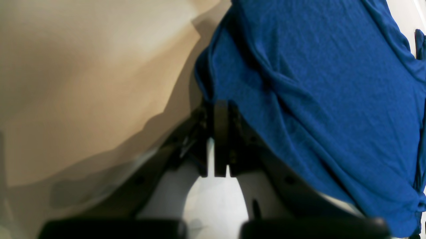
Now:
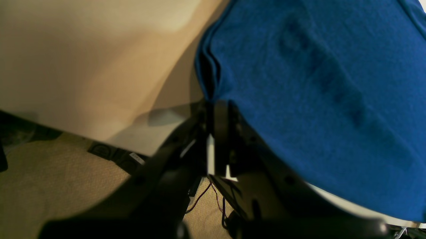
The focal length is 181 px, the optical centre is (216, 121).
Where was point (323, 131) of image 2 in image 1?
hidden
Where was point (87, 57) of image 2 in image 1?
out of view
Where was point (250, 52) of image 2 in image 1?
hidden
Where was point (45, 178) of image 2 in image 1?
out of view
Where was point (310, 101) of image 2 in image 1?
hidden
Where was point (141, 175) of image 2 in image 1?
on the gripper
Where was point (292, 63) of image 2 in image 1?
hidden
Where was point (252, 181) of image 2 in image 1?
on the gripper
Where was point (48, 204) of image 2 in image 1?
out of view
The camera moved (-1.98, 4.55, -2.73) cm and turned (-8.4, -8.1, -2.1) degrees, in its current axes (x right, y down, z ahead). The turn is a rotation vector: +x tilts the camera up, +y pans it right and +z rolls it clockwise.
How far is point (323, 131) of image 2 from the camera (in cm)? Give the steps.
Match in image 1: hidden, so can't triangulate
Depth by eye ≈ 17.1 cm
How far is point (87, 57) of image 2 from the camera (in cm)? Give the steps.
Match in image 1: out of view, so can't triangulate
Depth by eye ≈ 10.5 cm
